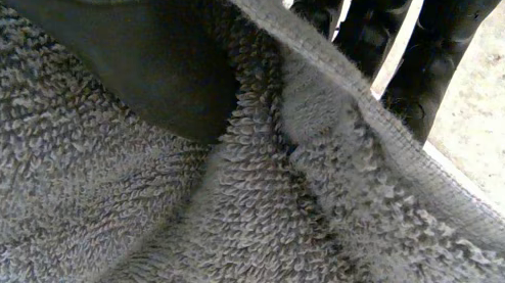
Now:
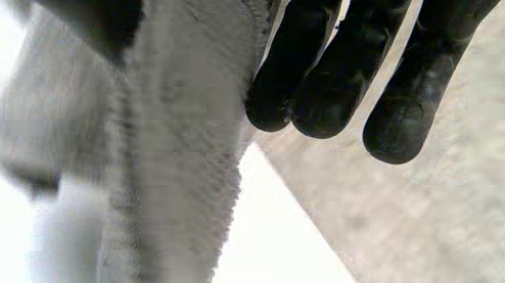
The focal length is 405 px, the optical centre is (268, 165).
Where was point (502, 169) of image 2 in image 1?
out of view
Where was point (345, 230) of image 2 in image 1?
[499, 167]
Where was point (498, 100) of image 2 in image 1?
out of view
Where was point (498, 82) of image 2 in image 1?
out of view
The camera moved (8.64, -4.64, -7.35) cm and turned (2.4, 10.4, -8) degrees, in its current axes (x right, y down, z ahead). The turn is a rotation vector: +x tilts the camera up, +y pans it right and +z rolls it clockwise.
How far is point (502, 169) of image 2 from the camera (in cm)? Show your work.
In image 1: out of view, so can't triangulate
Depth by eye ≈ 58.1 cm
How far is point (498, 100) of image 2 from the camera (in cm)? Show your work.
In image 1: out of view, so can't triangulate
Depth by eye ≈ 57.9 cm
